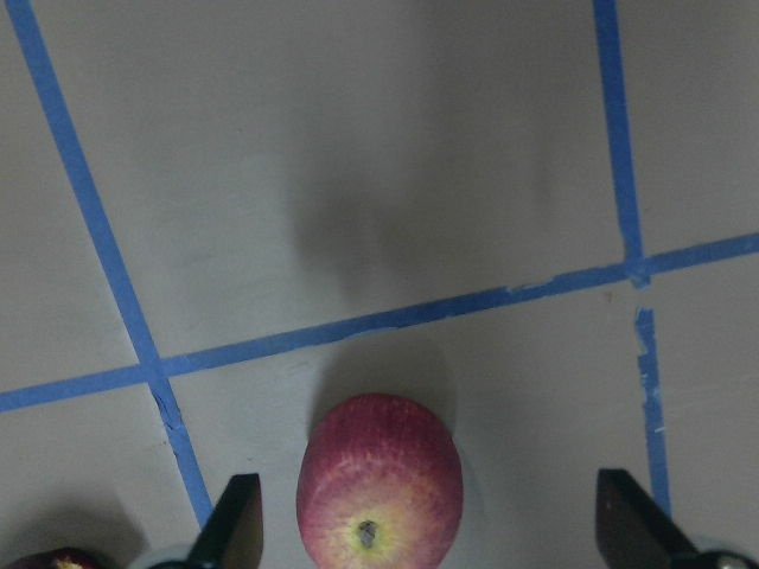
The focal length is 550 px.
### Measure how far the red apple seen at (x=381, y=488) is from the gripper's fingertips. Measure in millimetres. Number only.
65

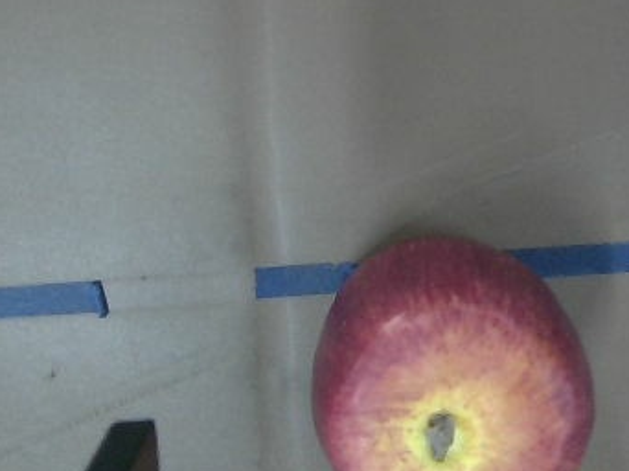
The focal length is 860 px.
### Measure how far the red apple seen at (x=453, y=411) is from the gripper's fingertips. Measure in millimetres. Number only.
50

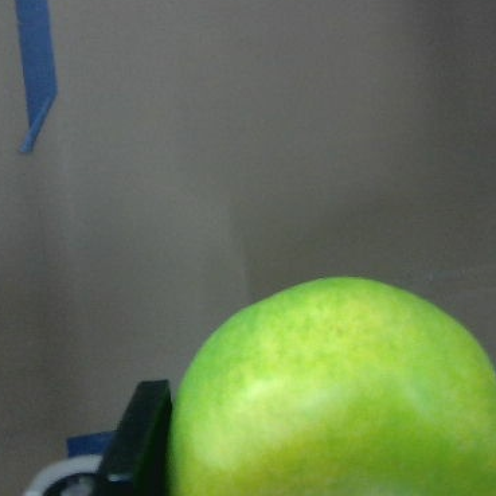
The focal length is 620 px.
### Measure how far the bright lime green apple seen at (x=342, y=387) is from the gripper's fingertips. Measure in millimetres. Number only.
16

